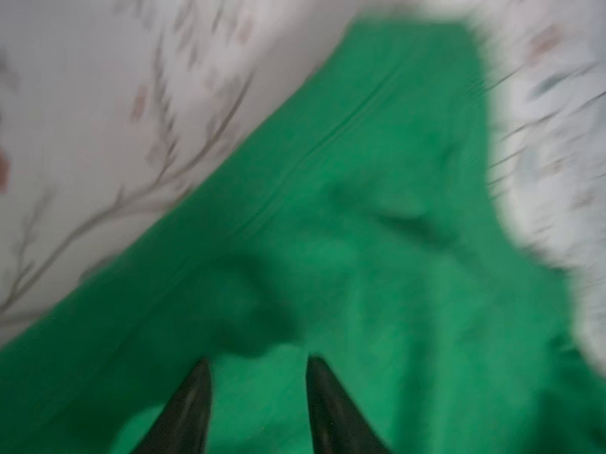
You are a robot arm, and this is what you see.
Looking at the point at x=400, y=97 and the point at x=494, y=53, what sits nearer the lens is the point at x=400, y=97.
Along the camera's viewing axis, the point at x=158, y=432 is 57 millimetres out.
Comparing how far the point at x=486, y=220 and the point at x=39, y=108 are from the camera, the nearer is the point at x=39, y=108.
